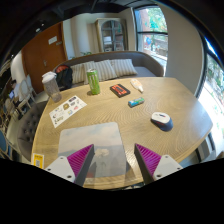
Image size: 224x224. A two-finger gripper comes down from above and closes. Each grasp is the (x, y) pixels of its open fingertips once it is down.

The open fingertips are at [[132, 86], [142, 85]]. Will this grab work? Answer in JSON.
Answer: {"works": true}

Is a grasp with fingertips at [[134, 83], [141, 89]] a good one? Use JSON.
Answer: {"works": false, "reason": "too_narrow"}

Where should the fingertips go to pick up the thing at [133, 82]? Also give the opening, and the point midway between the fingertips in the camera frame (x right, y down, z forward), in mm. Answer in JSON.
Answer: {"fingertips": [[132, 87], [142, 85]], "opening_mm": 77, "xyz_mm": [165, -165, 539]}

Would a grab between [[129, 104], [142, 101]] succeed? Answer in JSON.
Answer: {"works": false, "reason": "too_narrow"}

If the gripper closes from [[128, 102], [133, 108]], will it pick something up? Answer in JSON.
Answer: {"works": true}

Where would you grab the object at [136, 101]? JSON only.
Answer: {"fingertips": [[131, 99], [141, 107]]}

